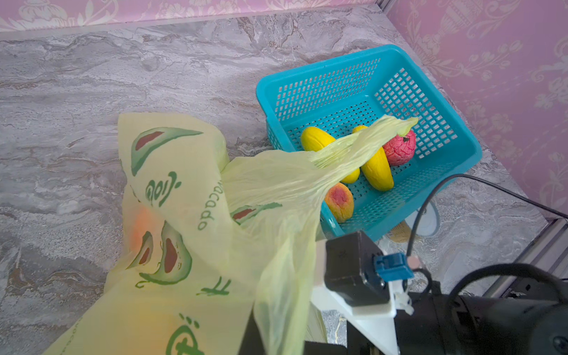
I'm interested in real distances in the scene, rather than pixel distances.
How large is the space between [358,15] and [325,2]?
0.11 meters

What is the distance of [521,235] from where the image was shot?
545 millimetres

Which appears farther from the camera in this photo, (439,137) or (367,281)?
(439,137)

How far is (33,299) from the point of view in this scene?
268mm

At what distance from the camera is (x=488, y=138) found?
0.68 metres

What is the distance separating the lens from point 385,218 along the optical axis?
32.9cm

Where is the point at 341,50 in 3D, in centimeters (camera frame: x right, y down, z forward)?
(14.5, -30.4, 59.6)

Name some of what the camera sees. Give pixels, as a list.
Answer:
- bag (170, 218)

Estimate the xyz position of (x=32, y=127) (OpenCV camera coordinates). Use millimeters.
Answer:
(-369, -69, 324)

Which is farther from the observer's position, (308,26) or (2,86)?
(308,26)

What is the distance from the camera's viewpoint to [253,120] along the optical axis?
0.44 m

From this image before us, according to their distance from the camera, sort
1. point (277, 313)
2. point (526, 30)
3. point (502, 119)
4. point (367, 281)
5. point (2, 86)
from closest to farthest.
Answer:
point (277, 313) → point (367, 281) → point (2, 86) → point (526, 30) → point (502, 119)

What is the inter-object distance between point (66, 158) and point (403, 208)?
19.14 inches

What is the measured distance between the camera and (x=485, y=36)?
1.987 feet

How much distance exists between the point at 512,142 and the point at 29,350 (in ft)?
3.21

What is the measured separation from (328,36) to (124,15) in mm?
466

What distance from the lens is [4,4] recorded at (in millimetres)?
344

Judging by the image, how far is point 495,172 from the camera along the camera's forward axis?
598 millimetres
